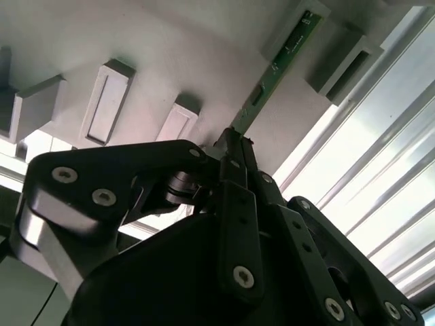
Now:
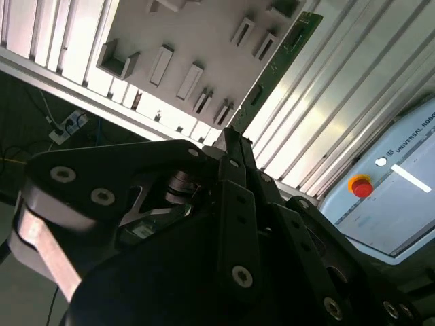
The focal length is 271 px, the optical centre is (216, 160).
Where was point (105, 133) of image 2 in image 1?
hidden
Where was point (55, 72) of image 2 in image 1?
out of view
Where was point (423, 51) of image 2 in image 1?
out of view
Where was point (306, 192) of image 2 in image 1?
hidden
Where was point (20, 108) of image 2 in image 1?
out of view
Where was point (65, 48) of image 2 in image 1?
out of view
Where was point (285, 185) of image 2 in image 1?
hidden
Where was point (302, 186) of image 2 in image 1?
hidden
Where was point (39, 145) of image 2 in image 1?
hidden
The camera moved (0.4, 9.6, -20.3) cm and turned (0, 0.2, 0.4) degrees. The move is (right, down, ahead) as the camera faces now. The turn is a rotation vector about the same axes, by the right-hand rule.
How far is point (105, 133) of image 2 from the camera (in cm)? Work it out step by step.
Same point in image 1: hidden, so can't triangulate
Depth ≈ 136.2 cm
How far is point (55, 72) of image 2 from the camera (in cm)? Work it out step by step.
Same point in image 1: out of view, so can't triangulate
Depth ≈ 40.1 cm
